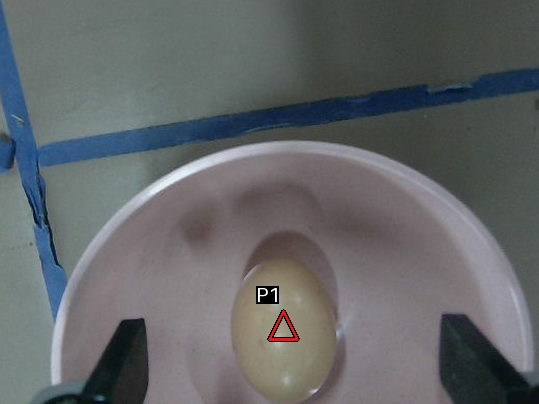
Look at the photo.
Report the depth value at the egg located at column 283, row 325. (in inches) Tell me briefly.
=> The egg located at column 283, row 325 appears at a camera distance of 7.1 inches.
